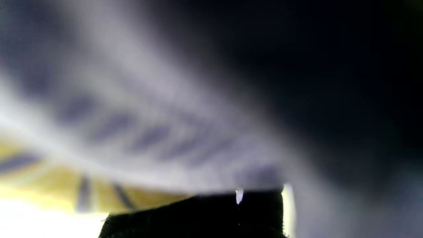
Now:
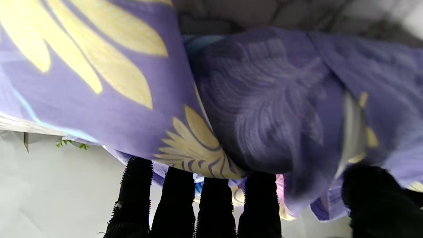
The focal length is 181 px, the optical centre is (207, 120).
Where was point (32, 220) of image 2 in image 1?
out of view
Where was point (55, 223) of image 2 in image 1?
out of view
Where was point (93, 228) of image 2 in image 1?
out of view
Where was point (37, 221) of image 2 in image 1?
out of view
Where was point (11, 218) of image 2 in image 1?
out of view
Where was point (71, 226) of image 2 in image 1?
out of view
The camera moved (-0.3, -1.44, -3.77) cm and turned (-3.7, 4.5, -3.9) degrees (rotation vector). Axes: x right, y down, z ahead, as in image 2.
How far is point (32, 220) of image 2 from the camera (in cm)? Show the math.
Match in image 1: out of view, so can't triangulate
Depth ~ 48.3 cm
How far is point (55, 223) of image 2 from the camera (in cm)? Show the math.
Match in image 1: out of view, so can't triangulate
Depth ~ 49.3 cm
